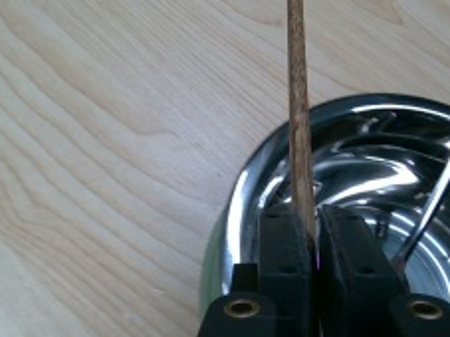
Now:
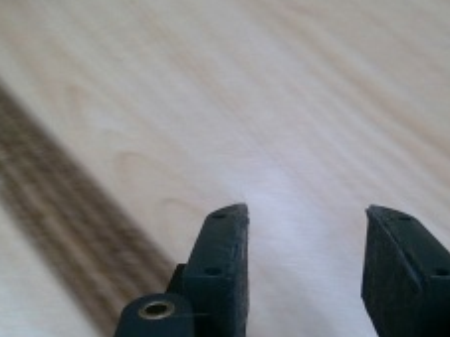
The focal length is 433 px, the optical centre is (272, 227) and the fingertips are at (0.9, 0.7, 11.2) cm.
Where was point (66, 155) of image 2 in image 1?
out of view
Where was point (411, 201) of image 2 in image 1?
[66, 167]
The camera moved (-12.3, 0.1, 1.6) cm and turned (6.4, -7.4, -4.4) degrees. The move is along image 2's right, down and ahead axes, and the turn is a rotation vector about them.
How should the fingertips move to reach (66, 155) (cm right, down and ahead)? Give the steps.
In image 1: out of view, so can't triangulate
Depth by eye ≈ 17.7 cm
Right of the camera = (x − centre x) × depth / focal length = (66 − 272) × 17.7 / 433 = -8.4 cm
Down from the camera = (y − centre y) × depth / focal length = (155 − 227) × 17.7 / 433 = -2.9 cm
From the fingertips = (right, down, depth) − fingertips = (-8.4, -2.9, 17.7) − (0.9, 0.7, 11.2) = (-9.3, -3.6, 6.5) cm
Is that point where the fingertips would close? no
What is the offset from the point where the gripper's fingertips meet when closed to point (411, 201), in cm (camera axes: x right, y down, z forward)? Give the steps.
In image 1: (66, 167)
Lens distortion: small
Corrected for the turn = (66, 167) rotated by (-6.4, 7.4, 4.4) degrees = (136, 205)
Disparity in x = 136 − 411 = -275 px
Pixels from centre = 136 − 272 = -136 px
Depth = (focal length × move right − pixels from centre × move ahead) / disparity = (433 × (-12.3) − (-136) × 1.6) / (-275) = (-5325.9 − (-217.6)) / (-275) = -5108.3 / (-275) = 18.6 cm
Right of the camera = (x − centre x) × depth / focal length = (411 − 272) × 18.6 / 433 = 6.0 cm
Down from the camera = (y − centre y) × depth / focal length = (201 − 227) × 18.6 / 433 = -1.1 cm
From the fingertips = (right, down, depth) − fingertips = (6.0, -1.1, 18.6) − (0.9, 0.7, 11.2) = (5.1, -1.8, 7.4) cm
Is that point where the fingertips would close? no
